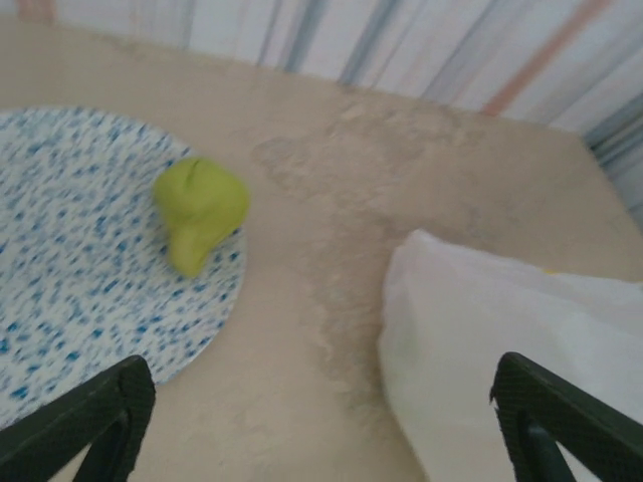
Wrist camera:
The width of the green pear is 6.7 cm.
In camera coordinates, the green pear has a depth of 27.7 cm.
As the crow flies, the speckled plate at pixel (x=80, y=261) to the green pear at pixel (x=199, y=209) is 10.0 cm.
